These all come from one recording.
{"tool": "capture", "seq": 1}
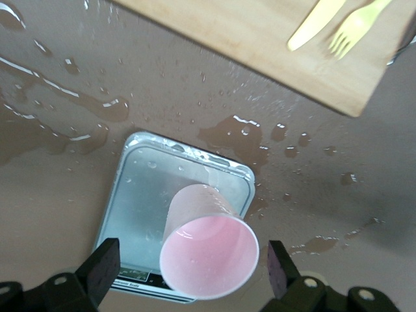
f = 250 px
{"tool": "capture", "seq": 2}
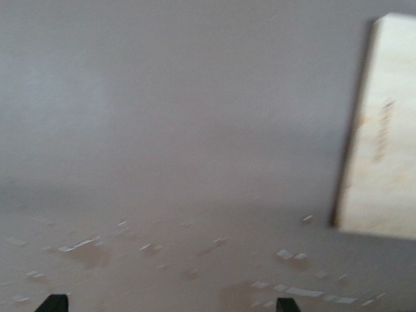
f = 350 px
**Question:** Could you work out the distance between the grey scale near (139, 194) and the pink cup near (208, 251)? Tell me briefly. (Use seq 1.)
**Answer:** Roughly 0.087 metres.

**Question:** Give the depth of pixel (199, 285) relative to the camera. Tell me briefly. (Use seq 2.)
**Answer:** 0.423 metres from the camera.

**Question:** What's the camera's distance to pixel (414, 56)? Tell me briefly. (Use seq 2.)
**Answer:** 0.392 metres from the camera.

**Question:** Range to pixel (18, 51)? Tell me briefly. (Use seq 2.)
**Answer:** Looks like 0.378 metres.

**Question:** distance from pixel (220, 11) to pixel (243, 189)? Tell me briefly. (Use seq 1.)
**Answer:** approx 0.176 metres

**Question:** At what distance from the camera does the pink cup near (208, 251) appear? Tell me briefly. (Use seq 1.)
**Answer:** I'd estimate 0.241 metres.

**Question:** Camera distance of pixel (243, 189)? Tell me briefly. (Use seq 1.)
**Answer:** 0.270 metres.

